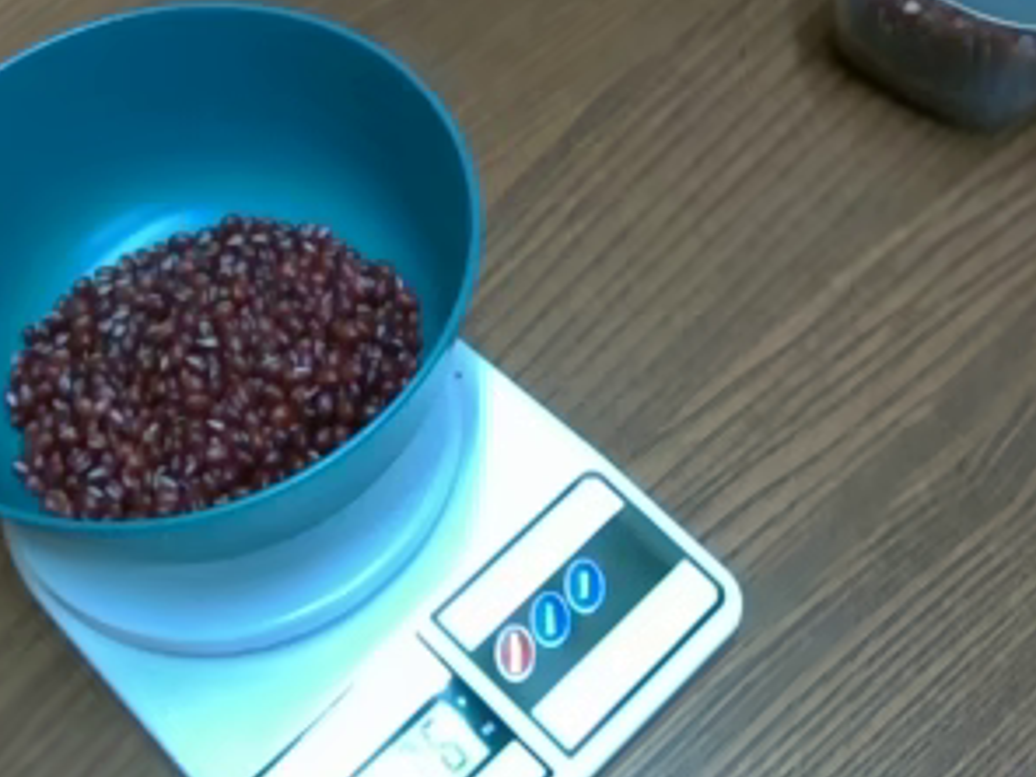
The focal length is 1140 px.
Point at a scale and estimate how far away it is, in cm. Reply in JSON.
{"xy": [390, 677], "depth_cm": 32.1}
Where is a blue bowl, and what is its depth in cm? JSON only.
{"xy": [187, 113], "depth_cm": 35.4}
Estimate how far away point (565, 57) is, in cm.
45.1
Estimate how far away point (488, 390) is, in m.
0.36
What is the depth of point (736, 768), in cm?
32.1
